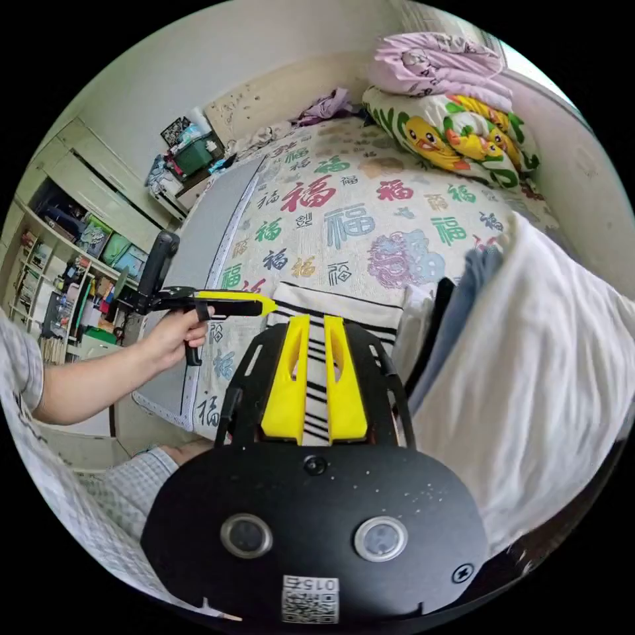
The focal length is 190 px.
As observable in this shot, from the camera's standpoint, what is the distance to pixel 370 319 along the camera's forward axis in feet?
1.287

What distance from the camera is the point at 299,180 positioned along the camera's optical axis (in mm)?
676

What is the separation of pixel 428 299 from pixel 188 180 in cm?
247.3

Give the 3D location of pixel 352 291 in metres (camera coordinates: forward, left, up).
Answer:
(0.437, -0.078, 0.073)

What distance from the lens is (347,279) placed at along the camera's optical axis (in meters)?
0.450

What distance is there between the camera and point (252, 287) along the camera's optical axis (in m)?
0.532

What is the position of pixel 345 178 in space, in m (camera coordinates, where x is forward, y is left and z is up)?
(0.597, -0.102, 0.559)

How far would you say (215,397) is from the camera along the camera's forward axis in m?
0.450

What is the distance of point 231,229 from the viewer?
0.671 m

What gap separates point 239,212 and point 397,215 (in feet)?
2.173

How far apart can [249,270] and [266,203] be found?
35.1cm

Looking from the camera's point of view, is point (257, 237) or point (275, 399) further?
point (257, 237)

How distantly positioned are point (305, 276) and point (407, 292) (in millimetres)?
264

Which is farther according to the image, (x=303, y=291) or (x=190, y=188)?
(x=190, y=188)

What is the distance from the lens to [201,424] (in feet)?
1.443

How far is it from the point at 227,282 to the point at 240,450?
2.050 ft

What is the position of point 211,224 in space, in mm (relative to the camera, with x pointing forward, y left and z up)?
(750, 528, 475)

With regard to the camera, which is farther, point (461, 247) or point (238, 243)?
point (238, 243)

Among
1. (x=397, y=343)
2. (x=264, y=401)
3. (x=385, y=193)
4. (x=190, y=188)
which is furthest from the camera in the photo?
(x=190, y=188)

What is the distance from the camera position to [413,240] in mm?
436

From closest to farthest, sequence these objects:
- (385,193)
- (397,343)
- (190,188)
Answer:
(397,343), (385,193), (190,188)

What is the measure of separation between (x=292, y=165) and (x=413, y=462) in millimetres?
1123

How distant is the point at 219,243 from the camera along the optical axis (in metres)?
0.661
